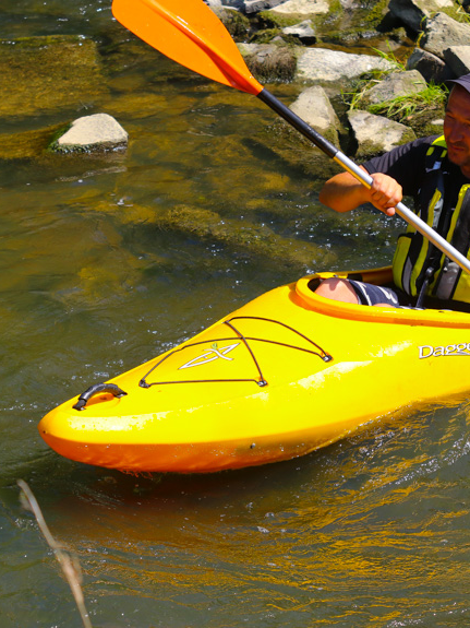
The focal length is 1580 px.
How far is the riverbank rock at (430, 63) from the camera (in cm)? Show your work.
Edges: (413, 52), (453, 77)
Real size ~ 39.2 cm
Size in the image = sqrt((453 - 413)**2 + (77 - 52)**2) = 47 px
Depth = focal length * real size / size in the image = 1580 * 39.2 / 47 = 1317.8 cm
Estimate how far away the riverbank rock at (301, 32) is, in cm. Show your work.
Edges: (281, 32), (316, 32)
Real size ~ 34.3 cm
Size in the image = 316 - 281 = 35 px
Depth = focal length * real size / size in the image = 1580 * 34.3 / 35 = 1548.4 cm
